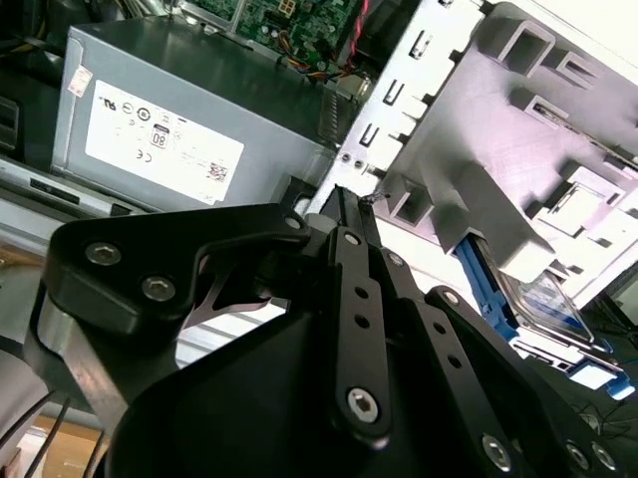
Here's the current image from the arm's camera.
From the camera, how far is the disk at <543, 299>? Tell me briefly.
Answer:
Somewhere near 32.0cm.
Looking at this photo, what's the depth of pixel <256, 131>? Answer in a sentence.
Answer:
It's about 20.3cm away.
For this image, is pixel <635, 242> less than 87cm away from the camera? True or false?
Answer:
True.
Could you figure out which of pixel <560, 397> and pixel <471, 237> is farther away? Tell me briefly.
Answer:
Pixel <471, 237>, by depth.
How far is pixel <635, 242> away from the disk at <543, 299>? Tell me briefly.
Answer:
Somewhere around 18.0cm.
